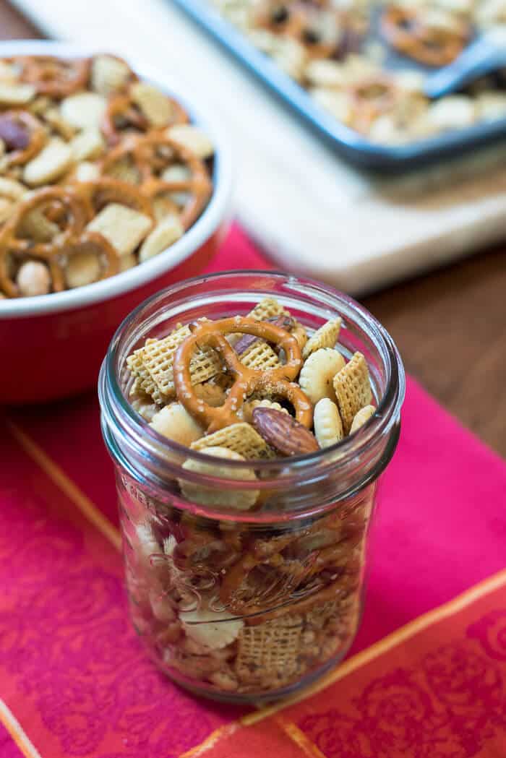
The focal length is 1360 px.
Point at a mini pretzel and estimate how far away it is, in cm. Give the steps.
Position in the image: (239, 371)
Edges: (173, 365), (295, 376)
Size in the image = √((295 - 173)² + (376 - 365)²) = 122 px
True size ≈ 2.9 cm
Distance = focal length × true size / size in the image = 1360 × 2.9 / 122 = 32.3 cm
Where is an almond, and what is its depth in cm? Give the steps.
Position in the image: (284, 432)
Edges: (251, 413), (315, 451)
Size in the image = √((315 - 251)² + (451 - 413)²) = 74 px
True size ≈ 1.7 cm
Distance = focal length × true size / size in the image = 1360 × 1.7 / 74 = 31.2 cm
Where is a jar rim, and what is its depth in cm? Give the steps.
Position in the image: (299, 464)
Edges: (101, 394), (403, 385)
Size in the image = √((403 - 101)² + (394 - 385)²) = 302 px
True size ≈ 7.1 cm
Distance = focal length × true size / size in the image = 1360 × 7.1 / 302 = 32.0 cm
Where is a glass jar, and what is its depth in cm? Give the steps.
Position in the image: (227, 544)
Edges: (239, 699), (257, 272)
Size in the image = √((257 - 239)² + (699 - 272)²) = 427 px
True size ≈ 10.4 cm
Distance = focal length × true size / size in the image = 1360 × 10.4 / 427 = 33.1 cm
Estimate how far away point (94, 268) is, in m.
0.400
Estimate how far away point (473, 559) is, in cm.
38.9
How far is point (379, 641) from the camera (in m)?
0.370
